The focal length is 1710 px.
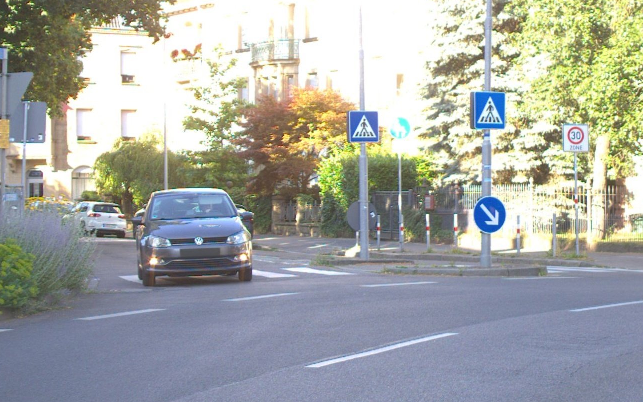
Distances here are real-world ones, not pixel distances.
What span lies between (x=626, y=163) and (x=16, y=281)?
949 inches

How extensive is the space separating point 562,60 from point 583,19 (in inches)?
246

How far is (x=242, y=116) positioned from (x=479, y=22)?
27.0m

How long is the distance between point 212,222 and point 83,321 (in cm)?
756

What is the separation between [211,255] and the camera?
25311 millimetres

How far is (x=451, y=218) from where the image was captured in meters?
48.5

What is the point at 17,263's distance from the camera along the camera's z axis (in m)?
18.7

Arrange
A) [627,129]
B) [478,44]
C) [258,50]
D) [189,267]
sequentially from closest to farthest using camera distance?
[189,267] < [627,129] < [478,44] < [258,50]

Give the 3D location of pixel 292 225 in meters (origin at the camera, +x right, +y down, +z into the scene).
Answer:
(-1.10, 0.91, 63.61)

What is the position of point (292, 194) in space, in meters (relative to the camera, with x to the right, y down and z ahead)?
(-1.10, -0.26, 64.12)

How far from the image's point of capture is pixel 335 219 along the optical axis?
59.4m

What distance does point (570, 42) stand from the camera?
3994 centimetres

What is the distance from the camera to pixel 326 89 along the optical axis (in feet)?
210

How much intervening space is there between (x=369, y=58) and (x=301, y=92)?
554 cm

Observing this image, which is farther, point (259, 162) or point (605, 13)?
point (259, 162)

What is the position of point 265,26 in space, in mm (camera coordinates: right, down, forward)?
(-2591, -8031, 79193)

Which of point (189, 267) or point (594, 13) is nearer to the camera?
point (189, 267)

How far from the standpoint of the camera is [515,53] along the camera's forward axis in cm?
4155

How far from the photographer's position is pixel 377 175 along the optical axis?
54.3m

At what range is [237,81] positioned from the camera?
7354 centimetres

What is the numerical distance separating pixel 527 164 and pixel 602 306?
2792 centimetres

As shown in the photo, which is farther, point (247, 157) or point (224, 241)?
point (247, 157)

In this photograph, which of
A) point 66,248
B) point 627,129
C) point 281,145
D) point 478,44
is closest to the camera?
point 66,248
